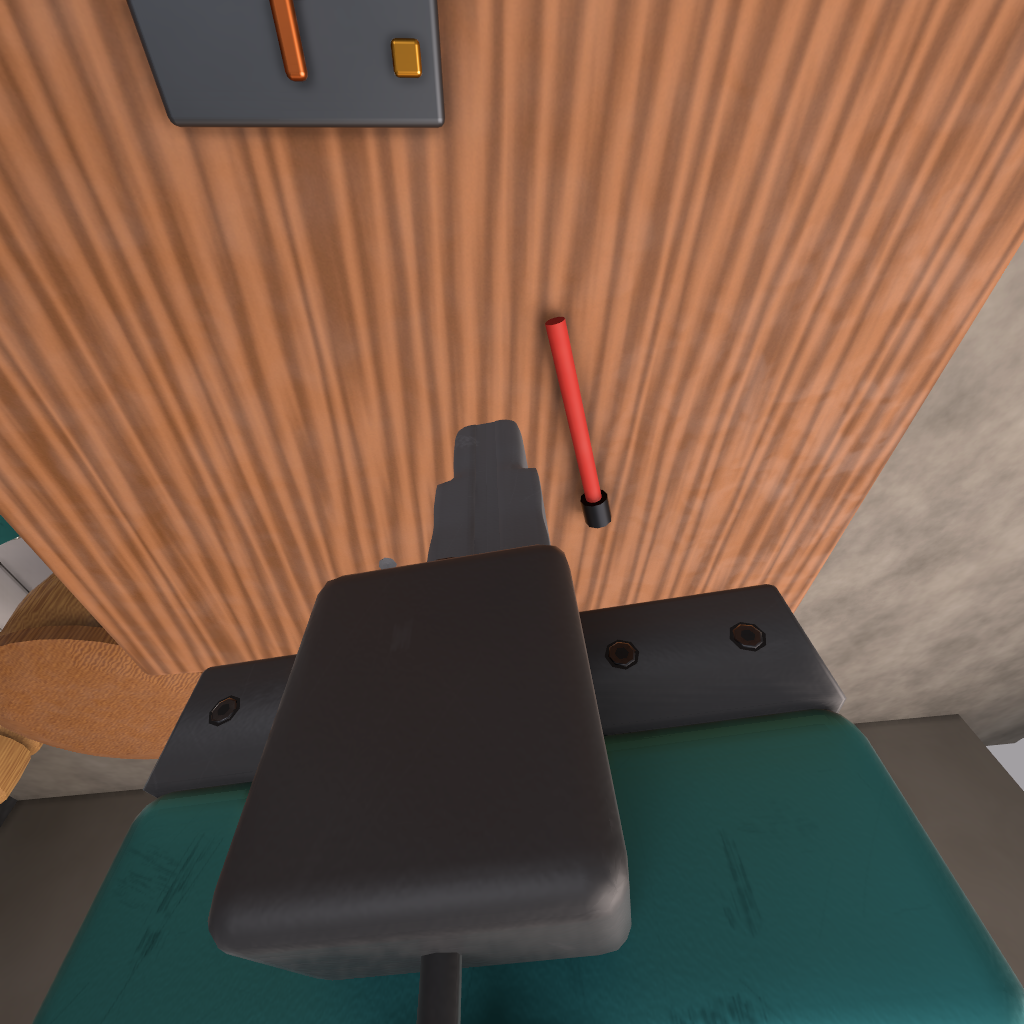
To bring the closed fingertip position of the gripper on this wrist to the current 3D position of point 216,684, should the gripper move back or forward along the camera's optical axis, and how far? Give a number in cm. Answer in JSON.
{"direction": "back", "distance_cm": 8.1}

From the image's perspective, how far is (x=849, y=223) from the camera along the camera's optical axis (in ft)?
1.133

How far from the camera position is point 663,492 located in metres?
0.495

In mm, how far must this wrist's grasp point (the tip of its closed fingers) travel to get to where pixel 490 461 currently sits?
27

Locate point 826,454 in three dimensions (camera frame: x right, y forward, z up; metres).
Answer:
(0.324, 0.482, 0.059)

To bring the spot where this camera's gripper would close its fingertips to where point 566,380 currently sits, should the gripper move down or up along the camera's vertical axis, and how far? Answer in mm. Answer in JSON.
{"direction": "up", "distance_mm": 90}

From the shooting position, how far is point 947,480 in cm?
162.4

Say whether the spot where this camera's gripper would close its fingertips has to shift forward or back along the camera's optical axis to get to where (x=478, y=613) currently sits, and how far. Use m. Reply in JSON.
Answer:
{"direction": "back", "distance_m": 0.107}

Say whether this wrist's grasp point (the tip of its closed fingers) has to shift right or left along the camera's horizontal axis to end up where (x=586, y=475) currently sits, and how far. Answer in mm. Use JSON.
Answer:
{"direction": "right", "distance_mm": 77}

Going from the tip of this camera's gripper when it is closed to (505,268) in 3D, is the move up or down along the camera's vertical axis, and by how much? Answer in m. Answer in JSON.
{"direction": "up", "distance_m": 0.161}

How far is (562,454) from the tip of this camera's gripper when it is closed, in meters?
0.303

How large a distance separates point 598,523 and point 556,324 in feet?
0.668

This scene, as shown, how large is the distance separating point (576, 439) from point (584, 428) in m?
0.012

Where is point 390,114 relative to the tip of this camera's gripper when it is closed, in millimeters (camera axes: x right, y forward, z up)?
(-66, 119, 217)

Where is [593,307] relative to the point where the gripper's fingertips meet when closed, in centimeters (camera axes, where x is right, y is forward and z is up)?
(7.0, 21.0, 14.2)

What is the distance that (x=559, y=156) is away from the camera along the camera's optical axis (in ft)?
0.999

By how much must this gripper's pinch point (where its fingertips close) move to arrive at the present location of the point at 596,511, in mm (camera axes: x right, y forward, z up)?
(90, 311, -17)

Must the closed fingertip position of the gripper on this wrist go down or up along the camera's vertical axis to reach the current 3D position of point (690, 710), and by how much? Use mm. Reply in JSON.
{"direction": "down", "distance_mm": 43}

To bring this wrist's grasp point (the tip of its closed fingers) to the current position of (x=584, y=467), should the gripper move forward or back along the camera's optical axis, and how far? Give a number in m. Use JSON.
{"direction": "forward", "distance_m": 0.284}
